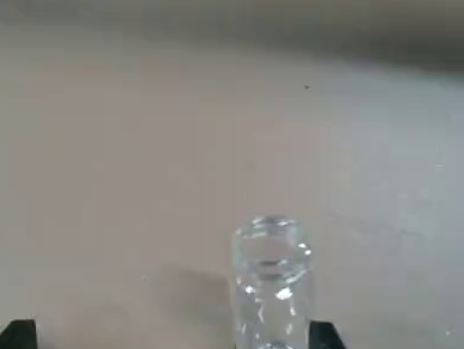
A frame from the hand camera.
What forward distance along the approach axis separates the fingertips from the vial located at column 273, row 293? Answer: About 43 millimeters.
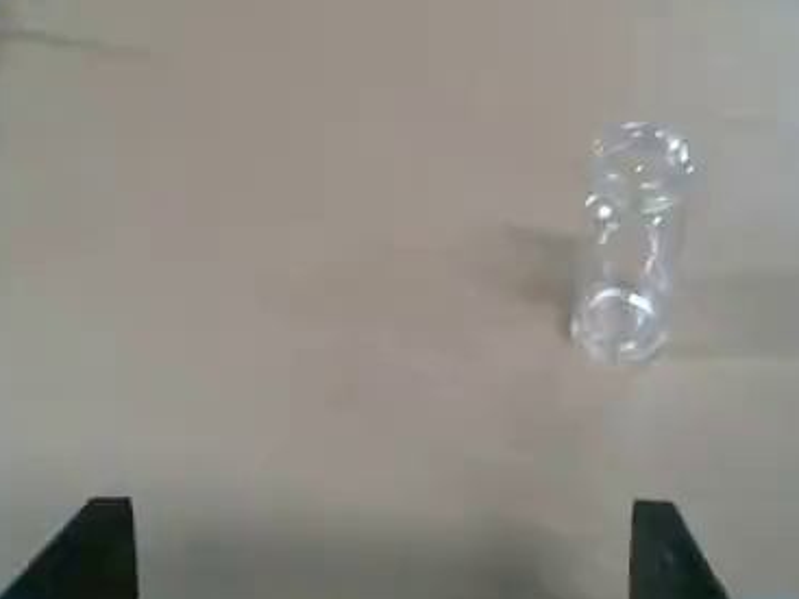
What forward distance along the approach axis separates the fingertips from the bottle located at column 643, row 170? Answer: About 95 millimeters.
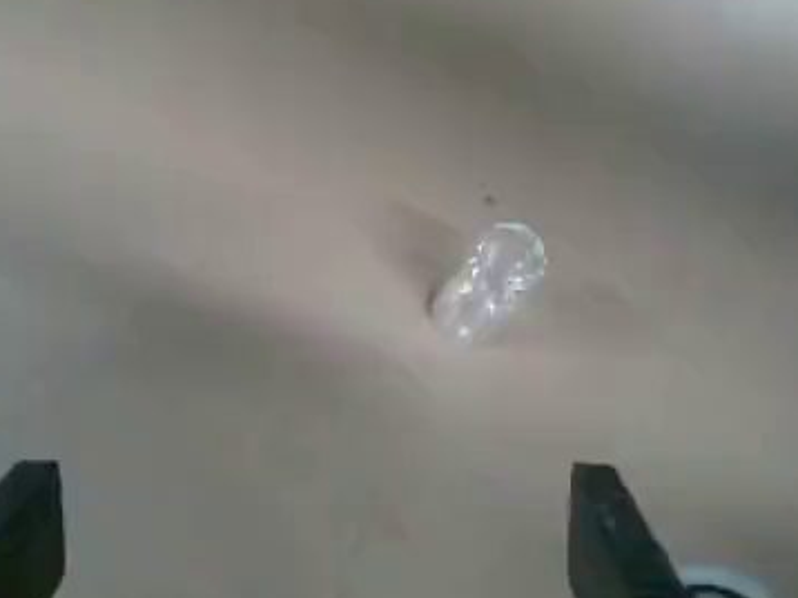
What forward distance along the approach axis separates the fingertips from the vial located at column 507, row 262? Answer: About 216 millimeters.
